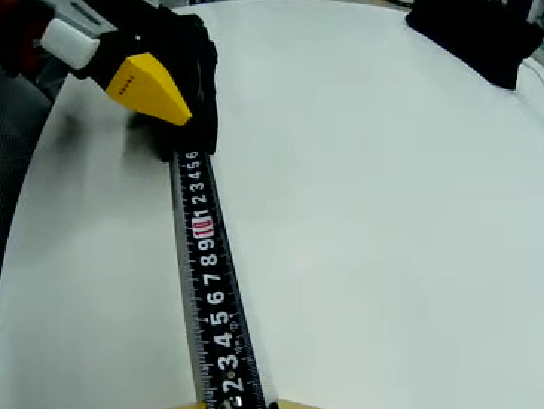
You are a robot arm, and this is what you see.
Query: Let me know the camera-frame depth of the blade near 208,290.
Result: About 136 mm.
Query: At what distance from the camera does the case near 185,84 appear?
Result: About 172 mm.
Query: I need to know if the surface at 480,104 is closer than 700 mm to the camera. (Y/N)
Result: Y.
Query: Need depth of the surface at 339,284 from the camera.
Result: About 154 mm.
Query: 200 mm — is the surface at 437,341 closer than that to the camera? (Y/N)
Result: Y.
